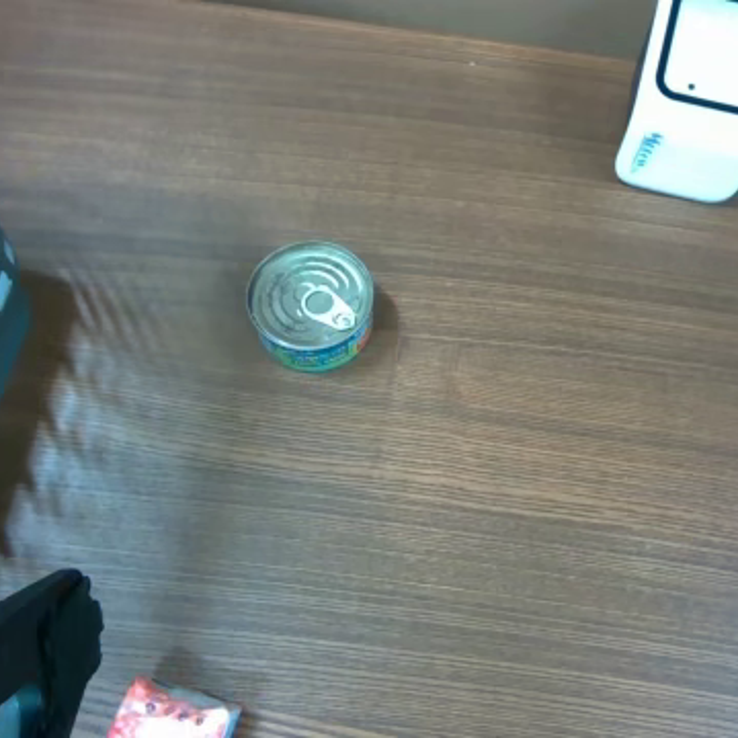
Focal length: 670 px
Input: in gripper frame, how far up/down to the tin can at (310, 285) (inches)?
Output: 2.3 inches down
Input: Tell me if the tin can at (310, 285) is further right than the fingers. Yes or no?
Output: No
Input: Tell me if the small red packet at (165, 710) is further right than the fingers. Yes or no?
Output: No
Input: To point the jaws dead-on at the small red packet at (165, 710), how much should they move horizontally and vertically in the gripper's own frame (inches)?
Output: 4.8 inches left, 7.9 inches down
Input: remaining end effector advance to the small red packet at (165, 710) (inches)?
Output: Approx. 5.2 inches
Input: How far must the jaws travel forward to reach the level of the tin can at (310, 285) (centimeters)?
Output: Approx. 31.1 centimeters
